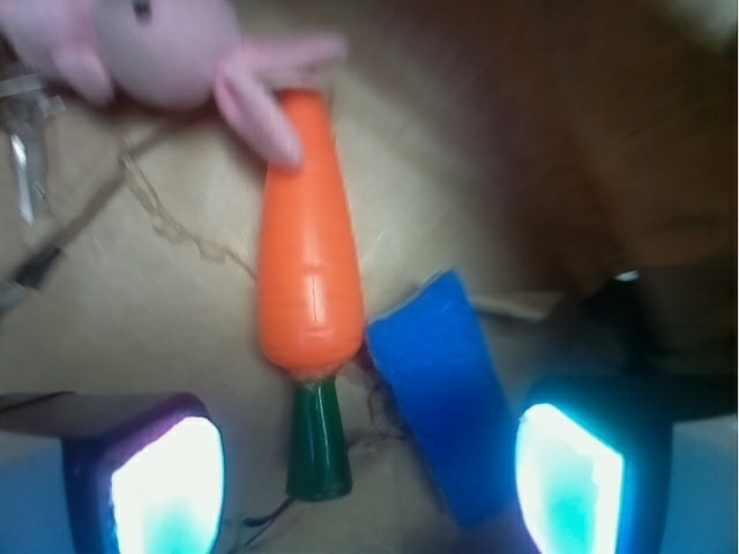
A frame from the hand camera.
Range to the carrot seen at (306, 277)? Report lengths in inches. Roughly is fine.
About 4 inches.
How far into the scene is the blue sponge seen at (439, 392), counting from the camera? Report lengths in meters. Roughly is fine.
Looks like 0.11 meters.
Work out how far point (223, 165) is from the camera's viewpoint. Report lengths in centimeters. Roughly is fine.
Approximately 12 centimeters.
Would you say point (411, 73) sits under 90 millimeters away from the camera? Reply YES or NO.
NO
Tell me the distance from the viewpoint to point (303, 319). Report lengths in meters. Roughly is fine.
About 0.10 meters from the camera.
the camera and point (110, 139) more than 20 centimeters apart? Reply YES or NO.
NO
